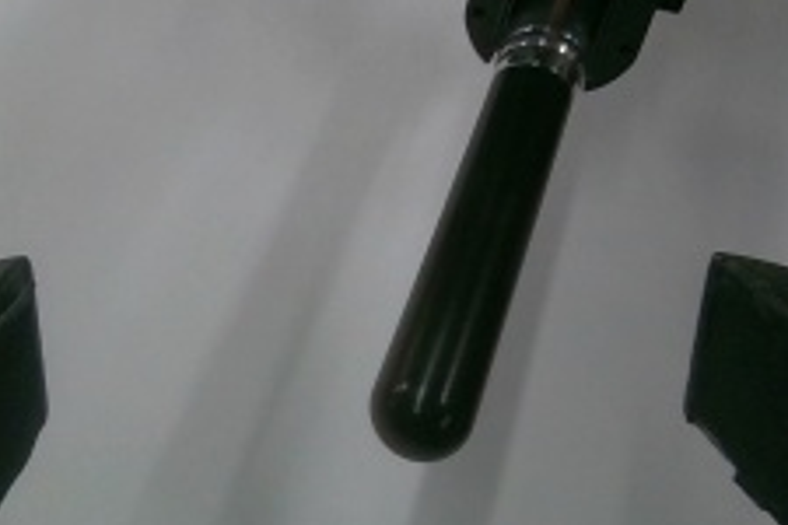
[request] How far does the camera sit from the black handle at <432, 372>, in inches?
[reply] Approximately 4.5 in
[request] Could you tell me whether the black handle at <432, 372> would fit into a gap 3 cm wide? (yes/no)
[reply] Yes
